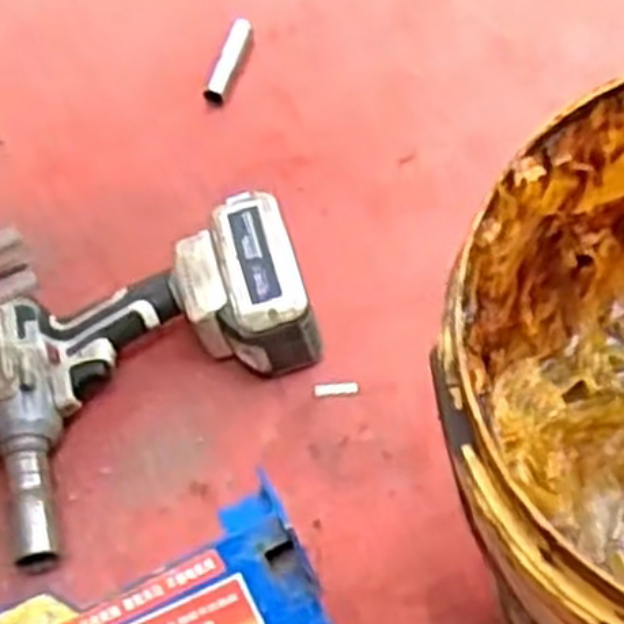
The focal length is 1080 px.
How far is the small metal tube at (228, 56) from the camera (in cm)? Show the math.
Edges: (247, 19), (211, 103)
True span ≈ 7.9 cm
Apparent span = √((247 - 211)² + (103 - 19)²) = 91 px
Distance = focal length × true span / apparent span = 1080 × 7.9 / 91 = 93.8 cm
